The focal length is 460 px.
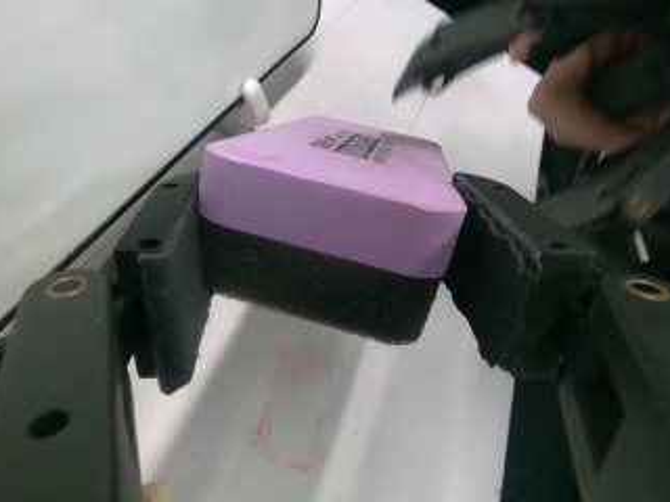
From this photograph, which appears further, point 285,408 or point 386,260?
point 285,408

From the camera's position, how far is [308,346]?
7.88 inches

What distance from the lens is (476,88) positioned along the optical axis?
0.399m

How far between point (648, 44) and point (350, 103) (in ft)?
0.570

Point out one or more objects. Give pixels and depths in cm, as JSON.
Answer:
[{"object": "eraser", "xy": [327, 193], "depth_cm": 8.1}]

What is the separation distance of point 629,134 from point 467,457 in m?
0.150

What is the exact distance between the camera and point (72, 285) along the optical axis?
7.2cm

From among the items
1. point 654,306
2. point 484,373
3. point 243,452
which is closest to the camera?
point 654,306

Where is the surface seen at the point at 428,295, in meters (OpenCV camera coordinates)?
(0.018, 0.009, 0.088)

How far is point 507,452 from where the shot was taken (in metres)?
0.217

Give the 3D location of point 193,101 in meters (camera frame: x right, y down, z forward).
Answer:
(-0.060, -0.064, 0.190)

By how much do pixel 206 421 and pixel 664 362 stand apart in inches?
5.78

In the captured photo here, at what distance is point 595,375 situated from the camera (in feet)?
0.228

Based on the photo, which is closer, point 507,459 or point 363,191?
point 363,191

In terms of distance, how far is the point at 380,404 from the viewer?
20.1cm

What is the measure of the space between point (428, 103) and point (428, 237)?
29.6 centimetres

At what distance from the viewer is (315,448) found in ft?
0.583

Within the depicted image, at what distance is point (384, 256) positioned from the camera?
8.5cm
